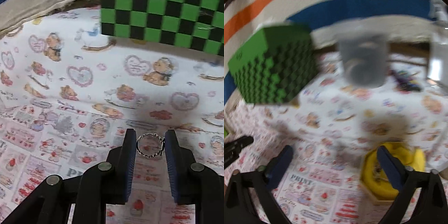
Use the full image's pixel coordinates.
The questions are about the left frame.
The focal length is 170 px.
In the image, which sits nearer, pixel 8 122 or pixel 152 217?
pixel 152 217

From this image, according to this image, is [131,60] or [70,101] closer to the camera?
[131,60]

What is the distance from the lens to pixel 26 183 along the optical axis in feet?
0.613

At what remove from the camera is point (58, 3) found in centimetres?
17.4

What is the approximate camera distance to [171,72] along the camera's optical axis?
0.171 metres

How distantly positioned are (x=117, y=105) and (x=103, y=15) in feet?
0.408

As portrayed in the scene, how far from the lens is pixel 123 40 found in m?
0.161

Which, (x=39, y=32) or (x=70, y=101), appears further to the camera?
(x=70, y=101)

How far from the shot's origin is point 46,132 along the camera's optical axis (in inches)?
9.56

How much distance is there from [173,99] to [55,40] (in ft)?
0.526

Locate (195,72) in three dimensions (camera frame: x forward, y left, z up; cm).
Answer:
(16.2, -8.8, 4.1)

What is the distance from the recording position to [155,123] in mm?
244

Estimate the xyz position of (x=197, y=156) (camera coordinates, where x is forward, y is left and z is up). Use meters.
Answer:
(0.207, -0.113, -0.064)

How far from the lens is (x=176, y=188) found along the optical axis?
0.069 metres

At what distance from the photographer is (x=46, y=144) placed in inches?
8.95

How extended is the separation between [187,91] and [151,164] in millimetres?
100

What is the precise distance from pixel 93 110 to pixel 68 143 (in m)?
0.065

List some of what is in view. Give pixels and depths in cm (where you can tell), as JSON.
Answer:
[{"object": "small twisted silver ring", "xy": [150, 145]}, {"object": "printed cloth", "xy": [82, 76], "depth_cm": 21.0}]
